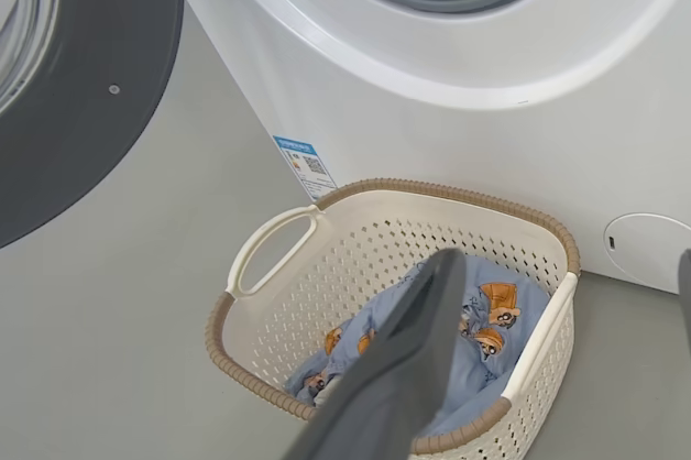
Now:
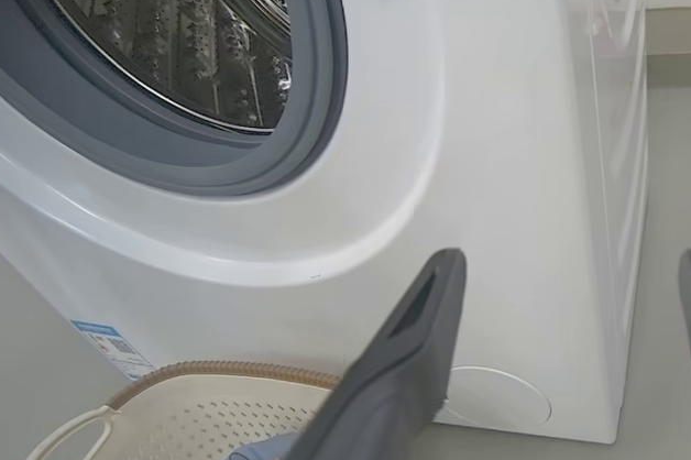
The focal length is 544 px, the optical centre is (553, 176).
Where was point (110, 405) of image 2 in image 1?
[317, 205]
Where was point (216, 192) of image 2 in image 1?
[438, 8]
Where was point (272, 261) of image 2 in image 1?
[476, 86]
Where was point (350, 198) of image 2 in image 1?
[573, 20]
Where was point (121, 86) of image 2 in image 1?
out of view
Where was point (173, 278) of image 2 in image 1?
[380, 95]
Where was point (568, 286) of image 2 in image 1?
out of view
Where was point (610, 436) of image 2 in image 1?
out of view
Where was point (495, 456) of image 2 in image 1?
[647, 309]
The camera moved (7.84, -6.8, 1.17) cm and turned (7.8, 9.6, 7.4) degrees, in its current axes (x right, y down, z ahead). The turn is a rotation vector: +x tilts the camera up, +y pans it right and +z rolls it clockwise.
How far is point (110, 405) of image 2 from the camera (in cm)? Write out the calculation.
Match in image 1: (317, 205)
Lens distortion: too large to triangulate
Depth by eye ≈ 44.5 cm
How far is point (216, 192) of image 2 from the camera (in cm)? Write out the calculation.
Match in image 1: (438, 8)
Lens distortion: small
Without the rotation = (438, 8) rotated by (-7.8, -9.6, -7.4) degrees = (327, 102)
Parallax in x = 327 − 216 = 111 px
Pixels from centre = 327 − 553 = -226 px
Depth = (focal length × move right − pixels from centre × move ahead) ÷ parallax = (544 × 7.84 − (-226) × 1.17) ÷ 111 = (4264.96 − (-264.42)) ÷ 111 = 4529.38 ÷ 111 = 40.8 cm
